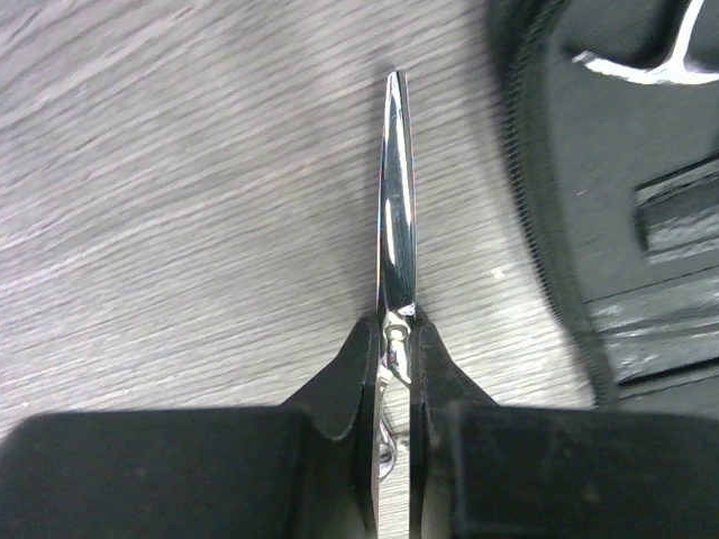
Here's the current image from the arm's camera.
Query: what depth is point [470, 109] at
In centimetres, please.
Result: 10.9 centimetres
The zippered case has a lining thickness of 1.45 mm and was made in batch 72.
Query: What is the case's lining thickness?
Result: The case's lining thickness is 1.45 mm.
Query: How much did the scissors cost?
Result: I can't tell the price of the scissors from the photo.
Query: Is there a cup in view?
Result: No, there is no cup in view.
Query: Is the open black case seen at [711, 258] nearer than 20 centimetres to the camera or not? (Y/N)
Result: Y
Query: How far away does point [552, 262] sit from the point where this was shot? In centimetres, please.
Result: 12.0 centimetres
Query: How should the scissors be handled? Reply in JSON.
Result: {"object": "scissors", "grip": "hold firmly with the blades closed", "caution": "keep the sharp tip away from people"}
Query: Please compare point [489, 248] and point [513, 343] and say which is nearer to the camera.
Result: point [489, 248]
